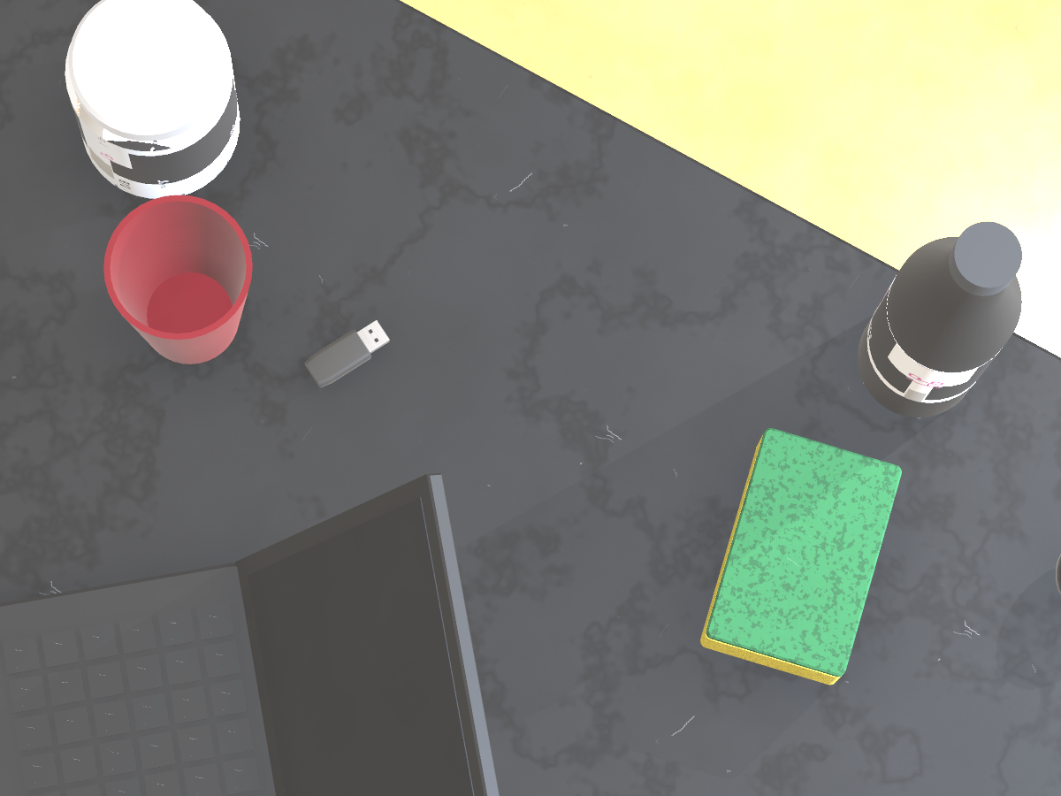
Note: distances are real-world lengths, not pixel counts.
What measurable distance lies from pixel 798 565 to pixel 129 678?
0.328 metres

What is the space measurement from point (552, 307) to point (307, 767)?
265 mm

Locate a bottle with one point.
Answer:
[942,321]

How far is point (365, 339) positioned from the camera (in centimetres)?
188.9

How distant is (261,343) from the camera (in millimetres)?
1894

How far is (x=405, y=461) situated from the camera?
1.885m

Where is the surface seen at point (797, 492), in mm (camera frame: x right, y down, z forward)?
(129, 46, 1848)

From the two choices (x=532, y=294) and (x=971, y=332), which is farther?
(x=532, y=294)

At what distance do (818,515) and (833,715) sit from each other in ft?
0.333

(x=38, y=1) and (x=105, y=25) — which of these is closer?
(x=105, y=25)

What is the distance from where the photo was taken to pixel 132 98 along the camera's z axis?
5.876ft

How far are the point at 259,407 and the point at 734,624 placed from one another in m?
0.260

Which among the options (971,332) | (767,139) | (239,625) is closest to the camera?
(971,332)

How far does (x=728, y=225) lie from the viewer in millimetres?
1914

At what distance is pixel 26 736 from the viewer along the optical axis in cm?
184.0

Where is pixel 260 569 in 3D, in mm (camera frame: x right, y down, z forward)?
(-130, 83, 1842)

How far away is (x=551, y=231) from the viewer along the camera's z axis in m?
1.910

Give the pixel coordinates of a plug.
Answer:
(346, 354)

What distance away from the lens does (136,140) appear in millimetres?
1800
